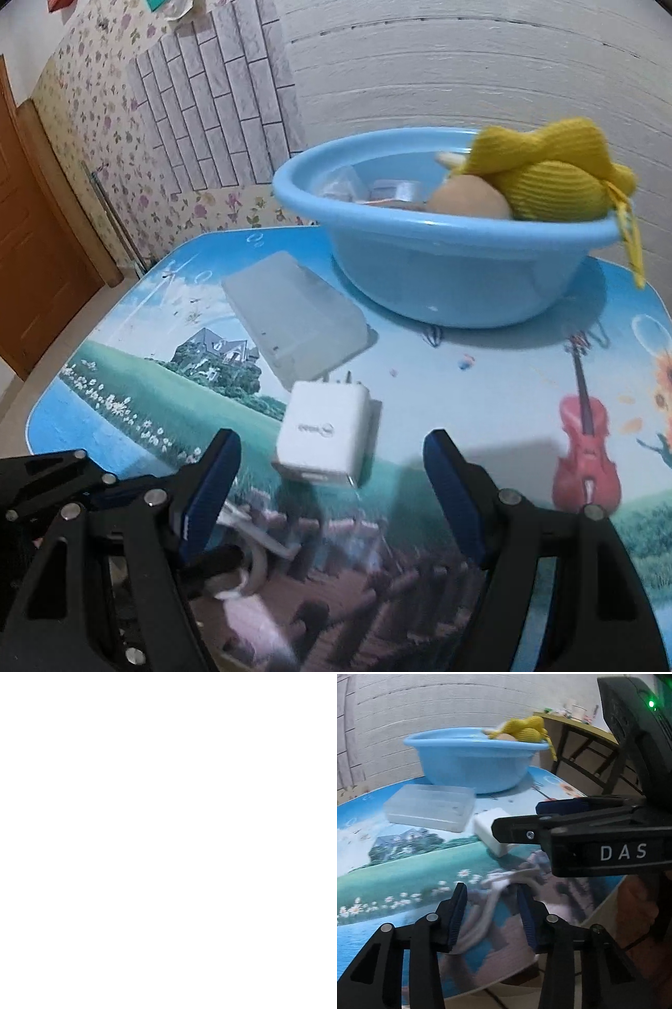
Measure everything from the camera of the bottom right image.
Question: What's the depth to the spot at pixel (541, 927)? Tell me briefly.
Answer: Approximately 72 mm.

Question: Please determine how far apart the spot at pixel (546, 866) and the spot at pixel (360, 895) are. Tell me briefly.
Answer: approx 192 mm

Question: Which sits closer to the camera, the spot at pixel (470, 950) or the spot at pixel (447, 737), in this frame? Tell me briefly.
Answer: Going with the spot at pixel (470, 950).

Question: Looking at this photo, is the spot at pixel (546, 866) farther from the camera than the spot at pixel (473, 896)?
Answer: yes

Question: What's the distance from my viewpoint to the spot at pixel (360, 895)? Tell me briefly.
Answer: The depth is 98 mm.

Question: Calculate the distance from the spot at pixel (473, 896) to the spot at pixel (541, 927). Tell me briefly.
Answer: Just about 70 mm.

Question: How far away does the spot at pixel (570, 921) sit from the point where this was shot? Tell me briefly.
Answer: That's 118 mm.

